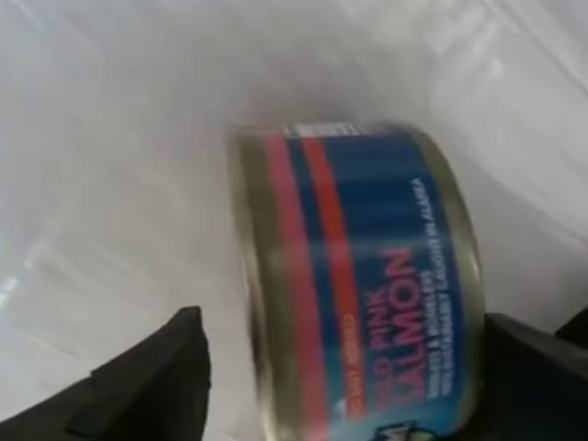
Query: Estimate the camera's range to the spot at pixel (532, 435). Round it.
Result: 0.09m
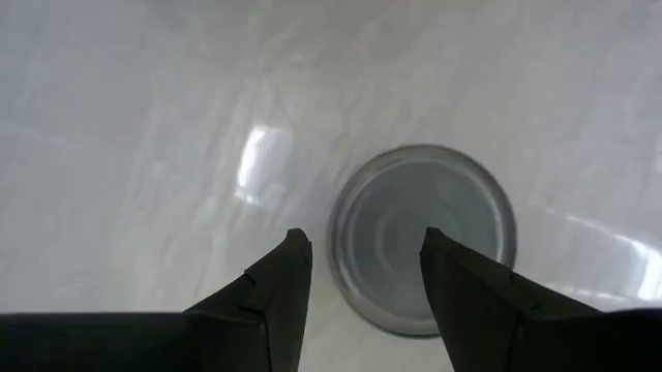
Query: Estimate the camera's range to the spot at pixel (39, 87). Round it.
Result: 0.17m
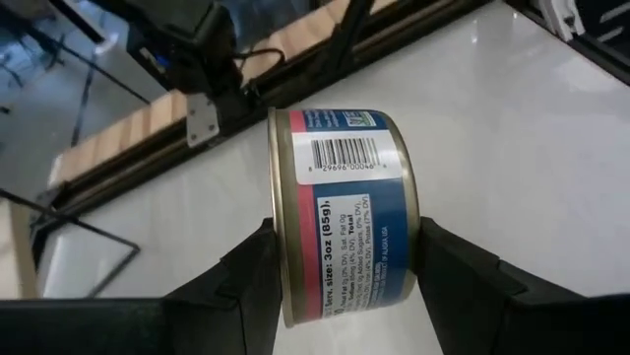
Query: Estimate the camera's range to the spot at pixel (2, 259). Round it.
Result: 0.23m
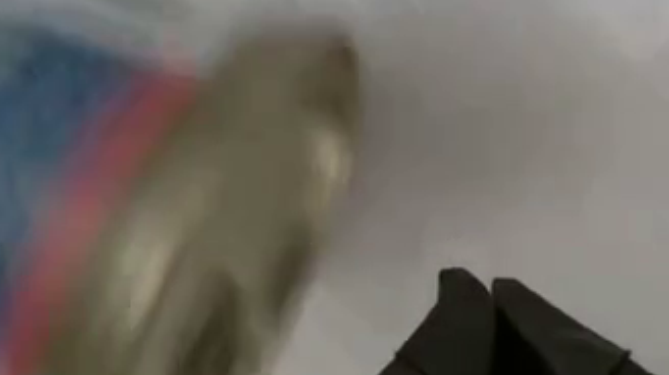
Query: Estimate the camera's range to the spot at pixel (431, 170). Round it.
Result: 0.14m
